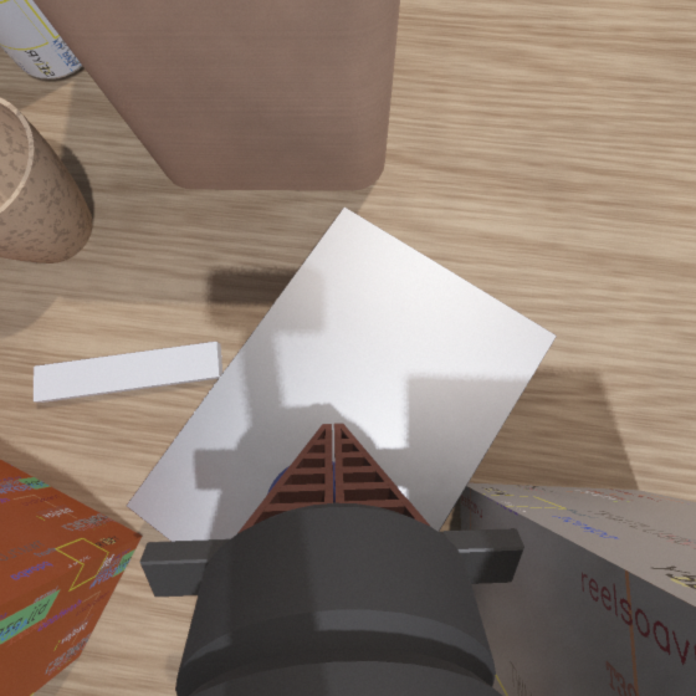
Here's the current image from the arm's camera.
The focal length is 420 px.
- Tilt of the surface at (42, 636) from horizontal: 90 degrees
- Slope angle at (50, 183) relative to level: 83 degrees
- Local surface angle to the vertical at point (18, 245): 10 degrees
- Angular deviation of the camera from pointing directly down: 11 degrees
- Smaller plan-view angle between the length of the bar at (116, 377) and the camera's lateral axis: 8 degrees
